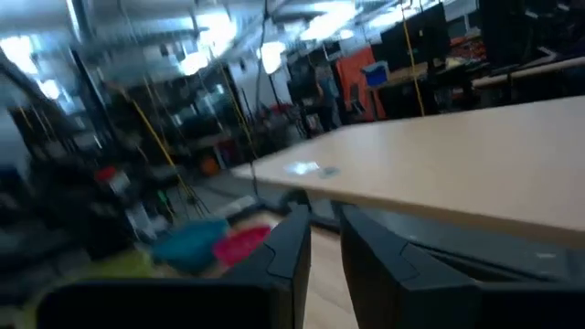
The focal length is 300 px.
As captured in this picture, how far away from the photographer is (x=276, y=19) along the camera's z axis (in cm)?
462.5

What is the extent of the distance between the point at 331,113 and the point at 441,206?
3922mm

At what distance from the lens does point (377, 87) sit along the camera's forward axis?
3148mm

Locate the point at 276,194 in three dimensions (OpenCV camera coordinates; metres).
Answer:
(-0.060, 0.096, 1.006)

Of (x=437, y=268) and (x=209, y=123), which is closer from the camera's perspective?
(x=437, y=268)

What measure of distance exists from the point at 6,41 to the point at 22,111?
1.316 meters

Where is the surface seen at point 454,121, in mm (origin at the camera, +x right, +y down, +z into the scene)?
(565, -158, 1037)

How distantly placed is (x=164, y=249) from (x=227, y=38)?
456.4 centimetres

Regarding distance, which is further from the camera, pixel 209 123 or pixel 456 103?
pixel 209 123

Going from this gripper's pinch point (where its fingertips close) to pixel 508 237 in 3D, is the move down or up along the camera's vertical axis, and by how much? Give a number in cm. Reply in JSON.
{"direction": "down", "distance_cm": 7.5}

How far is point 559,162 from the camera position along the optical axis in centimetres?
48.4

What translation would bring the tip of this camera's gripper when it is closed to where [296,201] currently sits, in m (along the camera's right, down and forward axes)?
(-0.004, 0.079, 0.703)

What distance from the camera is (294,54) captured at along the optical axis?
4794 mm

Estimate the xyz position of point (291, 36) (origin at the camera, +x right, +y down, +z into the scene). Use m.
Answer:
(-0.051, -2.091, 4.760)

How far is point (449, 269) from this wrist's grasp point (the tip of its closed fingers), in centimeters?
5.1

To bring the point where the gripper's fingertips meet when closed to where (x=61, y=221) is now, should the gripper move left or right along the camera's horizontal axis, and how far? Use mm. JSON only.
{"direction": "left", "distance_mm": 407}

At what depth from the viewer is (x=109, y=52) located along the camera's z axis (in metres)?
4.185

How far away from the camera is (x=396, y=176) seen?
67.5 cm

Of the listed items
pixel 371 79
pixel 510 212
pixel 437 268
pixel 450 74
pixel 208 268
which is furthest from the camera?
pixel 371 79

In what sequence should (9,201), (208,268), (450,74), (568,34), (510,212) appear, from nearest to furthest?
(510,212)
(9,201)
(208,268)
(568,34)
(450,74)

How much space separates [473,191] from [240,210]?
0.579m

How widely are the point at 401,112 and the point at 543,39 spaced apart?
1.240 meters

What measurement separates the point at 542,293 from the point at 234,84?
499.0 centimetres

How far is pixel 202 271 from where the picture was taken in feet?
1.963

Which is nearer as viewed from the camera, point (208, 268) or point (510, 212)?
point (510, 212)

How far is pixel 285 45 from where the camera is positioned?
476.9 cm

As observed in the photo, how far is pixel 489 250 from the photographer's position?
0.386 meters
